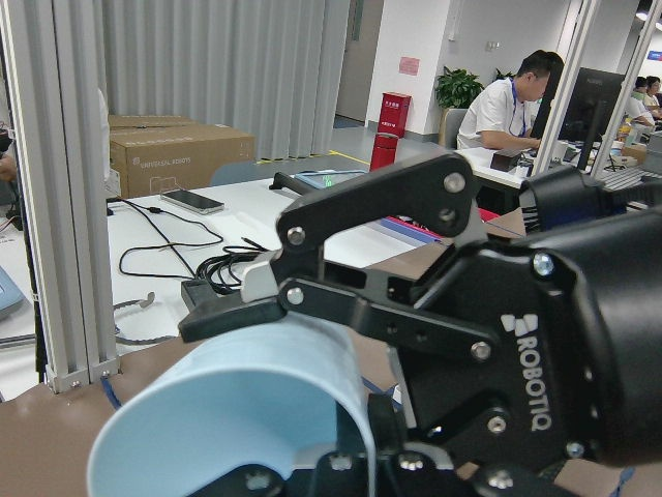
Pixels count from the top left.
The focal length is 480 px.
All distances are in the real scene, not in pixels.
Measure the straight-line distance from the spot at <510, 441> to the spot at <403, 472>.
0.056 metres
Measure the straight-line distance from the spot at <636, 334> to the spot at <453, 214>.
0.056 metres
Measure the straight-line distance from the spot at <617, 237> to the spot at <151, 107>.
3.780 metres
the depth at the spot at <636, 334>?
0.121 metres
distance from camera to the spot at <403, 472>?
0.110 metres
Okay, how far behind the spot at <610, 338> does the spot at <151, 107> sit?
3.365 metres
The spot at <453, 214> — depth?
0.139 metres
